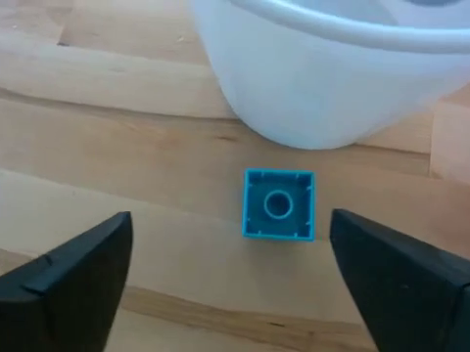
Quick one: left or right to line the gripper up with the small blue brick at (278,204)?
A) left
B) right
B
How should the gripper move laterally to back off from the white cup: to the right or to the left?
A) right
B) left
B
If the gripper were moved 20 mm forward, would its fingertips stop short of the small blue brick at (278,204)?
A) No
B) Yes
B
